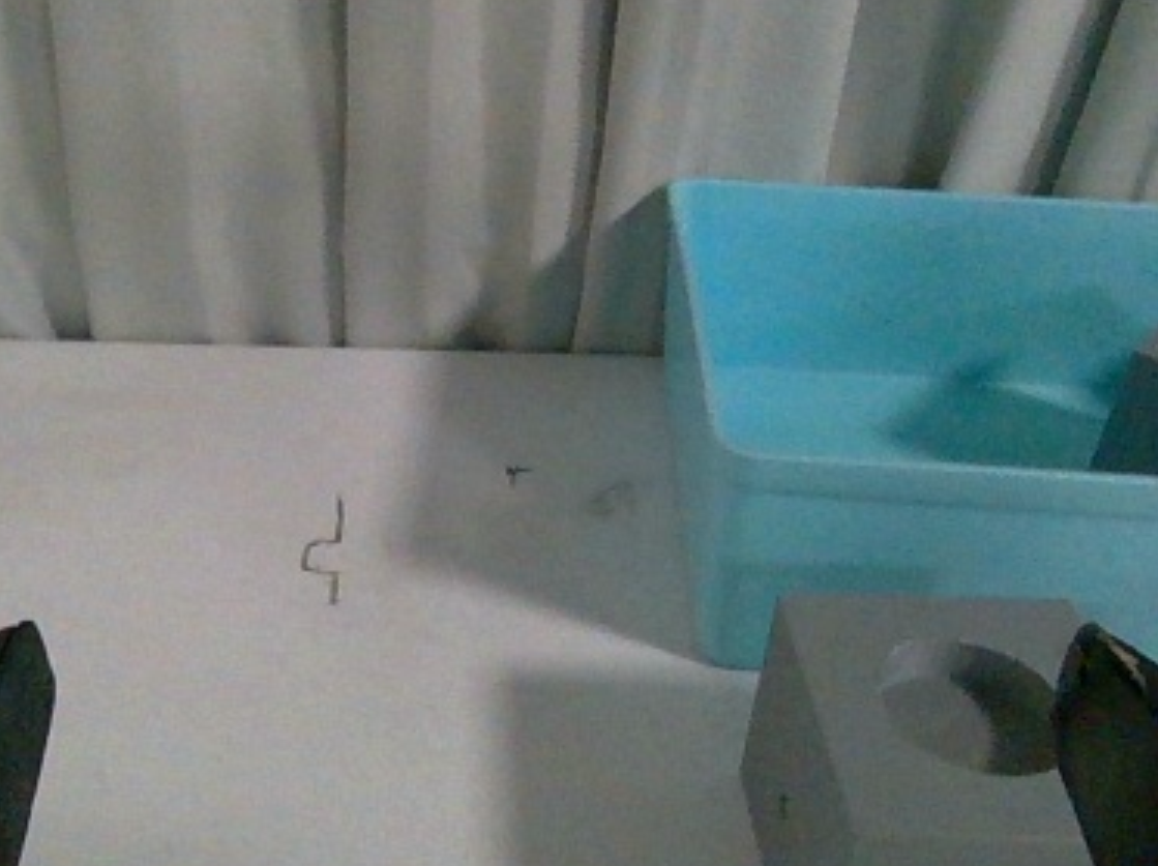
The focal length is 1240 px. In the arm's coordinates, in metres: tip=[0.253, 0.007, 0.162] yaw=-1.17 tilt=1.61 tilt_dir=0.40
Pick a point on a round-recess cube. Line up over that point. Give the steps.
Round-recess cube: at (936, 802)
Spot straight below the gripper: below the image
Offset right in the image ≈ 0.129 m
Offset up in the image ≈ 0.144 m
Image right, in the arm's axes = (cos(yaw), sin(yaw)) = (cos(-1.17), sin(-1.17)) = (0.390, -0.921)
Image up, in the arm's axes = (-sin(yaw), cos(yaw)) = (0.921, 0.390)
Move = offset right × image right + offset up × image up = 0.129 × (0.390, -0.921) + 0.144 × (0.921, 0.390) = (0.183, -0.063) m
Goal = tip + move = (0.253, 0.007) + (0.183, -0.063) = (0.436, -0.056) m
Length of the move = √(0.183² + (-0.063)²) = 0.194 m
Lined up before moving (within 0.02 m)? 0.194 ≥ 0.02, so no
